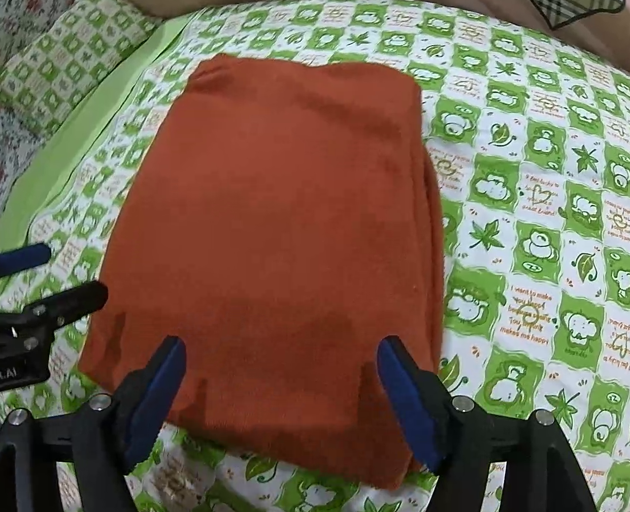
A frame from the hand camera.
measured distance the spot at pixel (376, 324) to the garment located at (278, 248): 61 millimetres
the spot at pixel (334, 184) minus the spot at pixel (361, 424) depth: 42 millimetres
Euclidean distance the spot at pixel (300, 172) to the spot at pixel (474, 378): 147 millimetres
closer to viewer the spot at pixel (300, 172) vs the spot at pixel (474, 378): the spot at pixel (474, 378)
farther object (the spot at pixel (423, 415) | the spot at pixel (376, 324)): the spot at pixel (376, 324)
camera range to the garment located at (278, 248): 156 millimetres
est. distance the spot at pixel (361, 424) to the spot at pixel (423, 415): 60 millimetres
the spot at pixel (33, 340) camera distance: 112 millimetres
